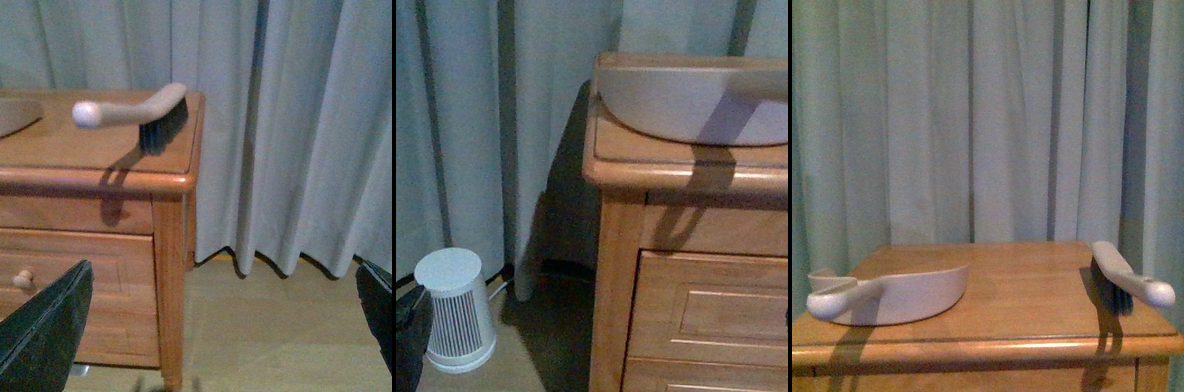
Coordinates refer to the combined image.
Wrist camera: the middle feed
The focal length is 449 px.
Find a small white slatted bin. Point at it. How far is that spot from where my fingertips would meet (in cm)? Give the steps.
Where the fingertips would meet: pixel (608, 306), depth: about 10.2 cm
Small white slatted bin: pixel (456, 308), depth: about 72.2 cm
Forward = object depth - fingertip depth = 72.2 - 10.2 = 62.0 cm
Right of the fingertips: about -19.0 cm
Down from the fingertips: about 13.4 cm
Distance = sqrt(forward^2 + right^2 + down^2) = sqrt(62.0^2 + (-19.0)^2 + 13.4^2) = 66.2 cm
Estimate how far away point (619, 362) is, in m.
0.49
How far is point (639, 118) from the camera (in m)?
0.40
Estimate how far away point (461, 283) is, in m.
0.72
